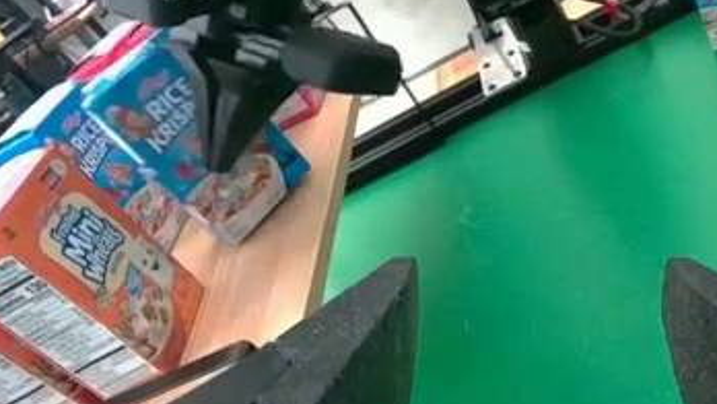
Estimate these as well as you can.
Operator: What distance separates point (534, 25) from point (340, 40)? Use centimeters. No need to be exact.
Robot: 38 centimeters.
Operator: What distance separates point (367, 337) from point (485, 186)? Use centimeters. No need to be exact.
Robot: 54 centimeters.
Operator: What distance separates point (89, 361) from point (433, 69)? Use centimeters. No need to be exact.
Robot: 58 centimeters.
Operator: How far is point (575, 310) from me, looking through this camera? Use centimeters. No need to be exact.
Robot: 44 centimeters.
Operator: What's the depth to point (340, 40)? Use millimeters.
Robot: 334 millimeters.
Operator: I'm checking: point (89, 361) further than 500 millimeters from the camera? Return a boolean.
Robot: False
